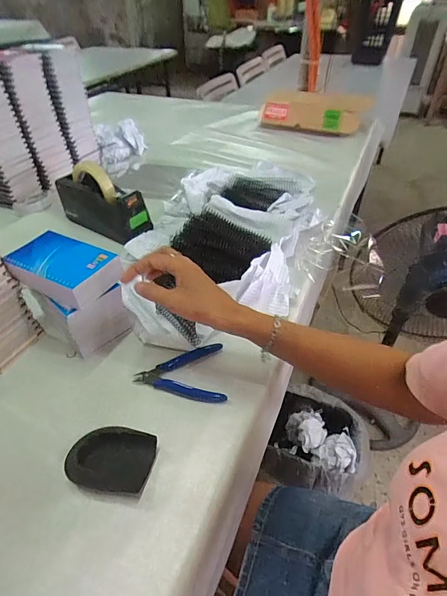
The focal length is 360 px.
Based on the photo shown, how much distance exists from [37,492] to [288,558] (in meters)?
0.321

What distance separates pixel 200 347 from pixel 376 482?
3.034 feet

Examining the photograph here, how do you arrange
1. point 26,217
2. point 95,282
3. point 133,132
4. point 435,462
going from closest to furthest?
point 435,462
point 95,282
point 26,217
point 133,132

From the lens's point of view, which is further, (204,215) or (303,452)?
(303,452)

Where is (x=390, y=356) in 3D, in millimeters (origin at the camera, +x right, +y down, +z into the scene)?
(188, 66, 405)

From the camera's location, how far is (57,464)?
15.66 inches

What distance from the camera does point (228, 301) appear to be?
0.400m

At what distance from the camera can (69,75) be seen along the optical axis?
80.2 cm

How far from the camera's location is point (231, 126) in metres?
1.142

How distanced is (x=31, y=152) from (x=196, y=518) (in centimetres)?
80.1

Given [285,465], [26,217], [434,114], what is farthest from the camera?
[434,114]

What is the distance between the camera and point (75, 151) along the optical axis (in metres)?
0.882

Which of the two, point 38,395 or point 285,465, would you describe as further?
point 285,465

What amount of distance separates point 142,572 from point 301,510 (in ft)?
0.894

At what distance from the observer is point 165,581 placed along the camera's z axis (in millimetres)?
319

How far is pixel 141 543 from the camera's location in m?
0.340

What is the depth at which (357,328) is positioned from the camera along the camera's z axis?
1.472 m

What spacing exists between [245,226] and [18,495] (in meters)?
0.527

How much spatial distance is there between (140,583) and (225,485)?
0.115 meters

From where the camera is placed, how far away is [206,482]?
381mm

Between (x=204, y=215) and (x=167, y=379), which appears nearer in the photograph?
(x=167, y=379)

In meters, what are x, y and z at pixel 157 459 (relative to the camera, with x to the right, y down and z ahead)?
(-0.073, 0.179, 0.398)

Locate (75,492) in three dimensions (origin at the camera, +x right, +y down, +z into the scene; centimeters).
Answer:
(-15.4, 20.3, 37.5)
